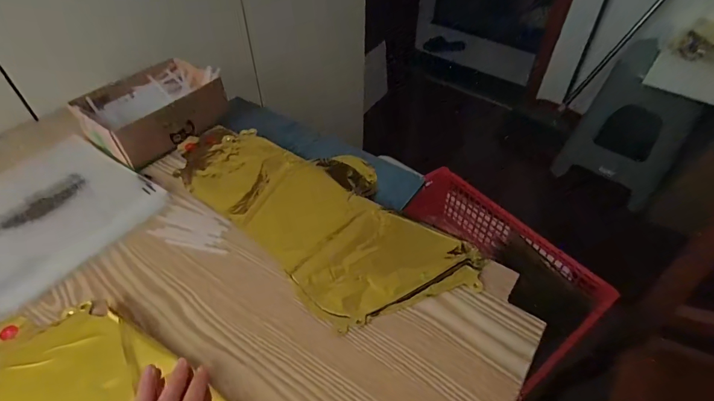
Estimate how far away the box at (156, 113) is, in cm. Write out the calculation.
Edge pixels: (85, 136), (221, 78)
Real size: about 22.9 cm
Size in pixels = sqrt((221 - 85)^2 + (136 - 78)^2) = 148 px
Focal length: about 390 px
Depth = focal length * real size / size in pixels = 390 * 22.9 / 148 = 60.3 cm
